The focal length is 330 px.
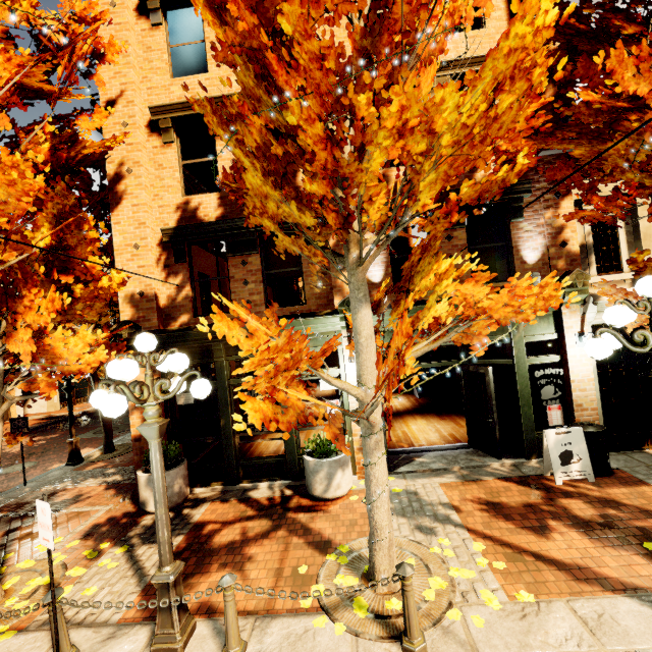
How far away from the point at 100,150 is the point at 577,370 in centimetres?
1154

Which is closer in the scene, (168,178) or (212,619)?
(212,619)

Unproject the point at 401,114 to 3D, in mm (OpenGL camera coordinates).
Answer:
(653, 1820, -2807)

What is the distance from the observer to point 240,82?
3.87 m

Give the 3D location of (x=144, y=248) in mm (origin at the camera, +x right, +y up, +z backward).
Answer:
(-4384, 1879, -7859)

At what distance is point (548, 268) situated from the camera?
7.51m

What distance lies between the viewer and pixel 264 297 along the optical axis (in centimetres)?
797

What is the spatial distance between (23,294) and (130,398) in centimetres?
236

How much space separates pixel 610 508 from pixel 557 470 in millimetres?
987

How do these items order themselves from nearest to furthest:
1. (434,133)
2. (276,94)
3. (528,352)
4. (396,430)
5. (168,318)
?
(434,133)
(276,94)
(168,318)
(396,430)
(528,352)

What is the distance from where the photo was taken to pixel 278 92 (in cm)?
340

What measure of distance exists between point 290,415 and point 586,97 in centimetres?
542

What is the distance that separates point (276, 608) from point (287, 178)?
17.5ft

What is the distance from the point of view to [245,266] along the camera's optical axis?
796 cm

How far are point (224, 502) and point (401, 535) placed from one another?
13.0 feet

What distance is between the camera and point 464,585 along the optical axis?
4.26m

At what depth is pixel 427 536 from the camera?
209 inches

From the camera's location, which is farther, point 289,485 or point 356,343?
point 289,485

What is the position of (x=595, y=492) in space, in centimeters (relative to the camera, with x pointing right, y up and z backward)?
(501, -310, -607)

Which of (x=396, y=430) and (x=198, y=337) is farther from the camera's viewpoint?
(x=396, y=430)

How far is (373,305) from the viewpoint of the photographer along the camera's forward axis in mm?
5855

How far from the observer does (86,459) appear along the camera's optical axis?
11.2m

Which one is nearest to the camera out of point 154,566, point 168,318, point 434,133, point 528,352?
point 434,133
